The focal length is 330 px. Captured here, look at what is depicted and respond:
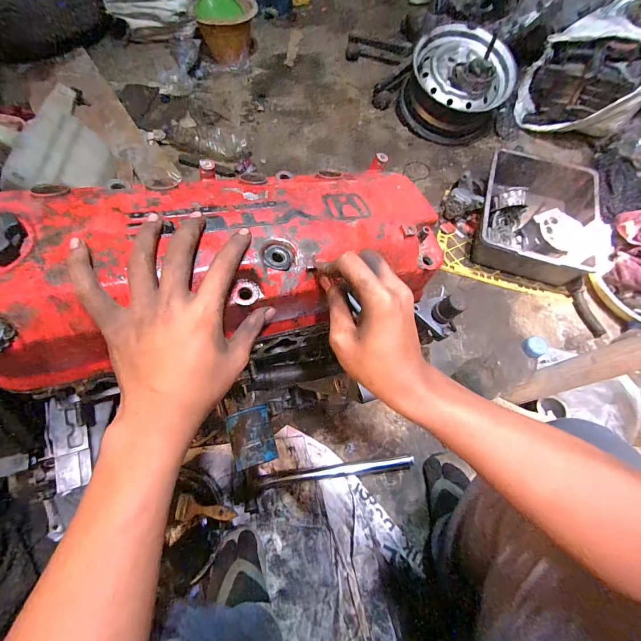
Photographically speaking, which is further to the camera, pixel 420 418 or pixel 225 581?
pixel 225 581

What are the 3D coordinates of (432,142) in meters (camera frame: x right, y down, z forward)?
(0.389, -0.615, 1.153)

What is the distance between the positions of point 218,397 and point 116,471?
0.255 feet

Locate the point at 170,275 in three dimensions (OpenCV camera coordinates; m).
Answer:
(-0.111, -0.033, 0.246)

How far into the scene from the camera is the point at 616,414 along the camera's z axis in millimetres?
704

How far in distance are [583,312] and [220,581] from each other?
1060 millimetres

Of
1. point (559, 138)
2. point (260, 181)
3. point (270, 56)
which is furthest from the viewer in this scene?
point (270, 56)

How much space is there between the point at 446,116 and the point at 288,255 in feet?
3.742

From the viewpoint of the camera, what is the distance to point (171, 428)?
0.232 meters

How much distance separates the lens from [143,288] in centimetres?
24.7

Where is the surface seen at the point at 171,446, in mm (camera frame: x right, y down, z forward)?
(-102, 86, 230)

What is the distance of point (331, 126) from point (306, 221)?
3.495 feet

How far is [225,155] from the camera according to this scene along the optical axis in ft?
3.563

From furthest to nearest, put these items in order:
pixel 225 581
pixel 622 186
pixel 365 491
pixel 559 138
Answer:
pixel 559 138
pixel 622 186
pixel 365 491
pixel 225 581

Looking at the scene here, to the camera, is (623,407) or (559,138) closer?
(623,407)

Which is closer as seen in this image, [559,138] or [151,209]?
[151,209]

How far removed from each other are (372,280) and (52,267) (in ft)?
0.782

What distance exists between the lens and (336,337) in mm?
285

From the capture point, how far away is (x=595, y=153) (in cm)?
112.4

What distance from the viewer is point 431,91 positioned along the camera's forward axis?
108.5 centimetres

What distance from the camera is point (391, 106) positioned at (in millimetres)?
1202

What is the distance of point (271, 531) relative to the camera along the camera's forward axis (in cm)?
65.9

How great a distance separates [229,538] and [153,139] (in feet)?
3.901
